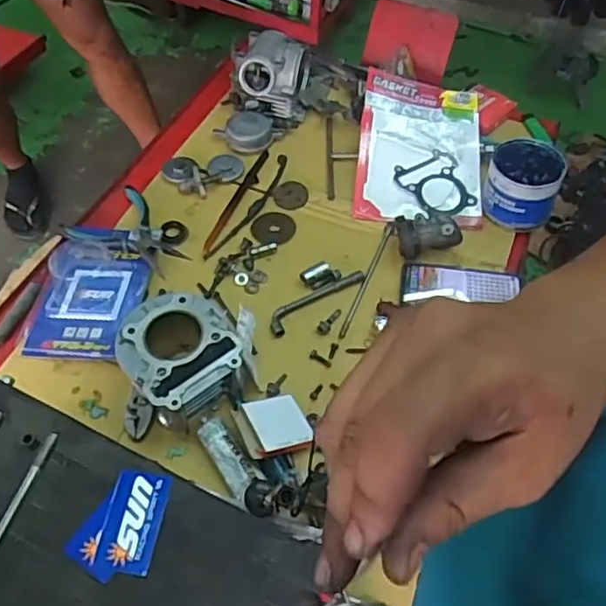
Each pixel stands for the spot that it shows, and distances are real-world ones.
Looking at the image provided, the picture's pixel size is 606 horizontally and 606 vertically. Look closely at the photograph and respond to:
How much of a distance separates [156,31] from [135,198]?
158.7 cm

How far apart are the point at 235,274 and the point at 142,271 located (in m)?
0.120

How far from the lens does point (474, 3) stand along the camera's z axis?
2.342m

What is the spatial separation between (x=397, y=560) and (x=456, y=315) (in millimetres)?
81

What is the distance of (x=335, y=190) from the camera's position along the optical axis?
948 mm

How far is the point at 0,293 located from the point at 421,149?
117.8 cm

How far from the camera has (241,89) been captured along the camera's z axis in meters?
0.998

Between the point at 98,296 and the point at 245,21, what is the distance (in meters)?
1.755

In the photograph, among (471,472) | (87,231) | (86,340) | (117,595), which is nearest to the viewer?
(471,472)

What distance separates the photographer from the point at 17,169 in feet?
5.785

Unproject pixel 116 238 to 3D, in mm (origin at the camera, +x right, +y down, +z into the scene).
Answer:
(-249, -90, 859)

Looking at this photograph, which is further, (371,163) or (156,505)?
(371,163)

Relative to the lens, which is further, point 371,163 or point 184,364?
point 371,163

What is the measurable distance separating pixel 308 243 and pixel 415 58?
456 mm

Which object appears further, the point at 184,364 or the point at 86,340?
the point at 86,340

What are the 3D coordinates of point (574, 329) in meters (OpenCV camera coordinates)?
(0.110, 0.010, 0.253)

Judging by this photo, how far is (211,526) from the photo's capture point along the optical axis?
508 mm

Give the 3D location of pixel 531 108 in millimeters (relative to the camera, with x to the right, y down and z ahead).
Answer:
(786, -671, 2096)

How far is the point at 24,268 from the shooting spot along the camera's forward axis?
168.8 centimetres

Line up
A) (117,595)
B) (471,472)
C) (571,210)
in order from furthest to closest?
(571,210) > (117,595) > (471,472)

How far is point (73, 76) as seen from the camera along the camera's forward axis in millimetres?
2135

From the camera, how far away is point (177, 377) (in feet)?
2.194

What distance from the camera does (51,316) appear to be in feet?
2.573
